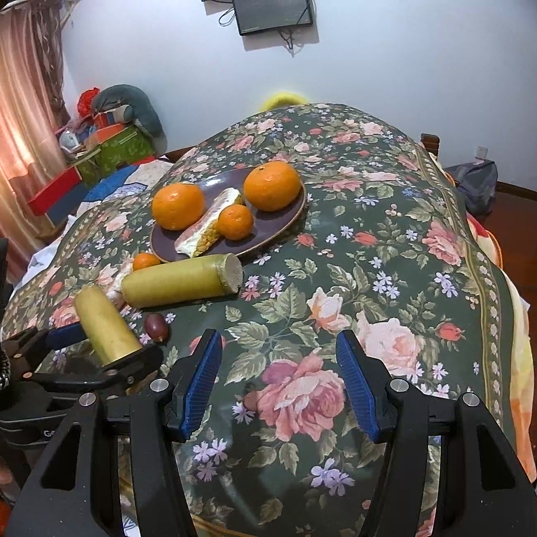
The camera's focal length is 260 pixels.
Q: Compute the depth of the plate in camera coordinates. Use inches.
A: 11
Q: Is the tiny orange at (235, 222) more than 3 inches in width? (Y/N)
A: N
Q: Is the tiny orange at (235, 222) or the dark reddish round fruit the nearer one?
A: dark reddish round fruit
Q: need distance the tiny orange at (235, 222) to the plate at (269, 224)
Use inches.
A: 2
